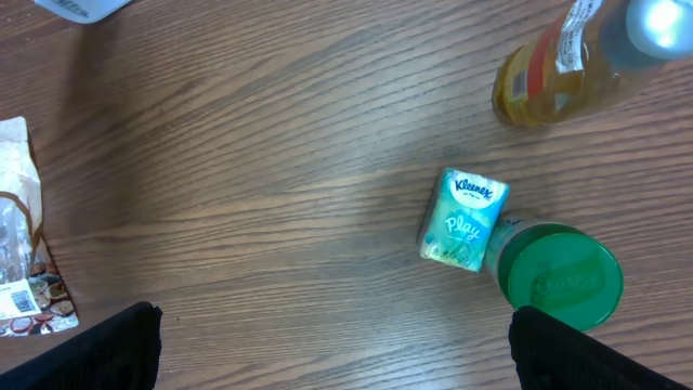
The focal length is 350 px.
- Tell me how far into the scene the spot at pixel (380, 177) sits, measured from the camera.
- 31 cm
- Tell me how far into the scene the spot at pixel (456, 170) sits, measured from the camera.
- 27 cm
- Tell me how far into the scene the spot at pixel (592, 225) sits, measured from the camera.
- 28 cm
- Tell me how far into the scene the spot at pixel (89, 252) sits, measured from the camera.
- 37 cm
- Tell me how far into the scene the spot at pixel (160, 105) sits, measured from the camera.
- 33 cm
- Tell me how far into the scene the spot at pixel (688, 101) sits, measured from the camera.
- 26 cm
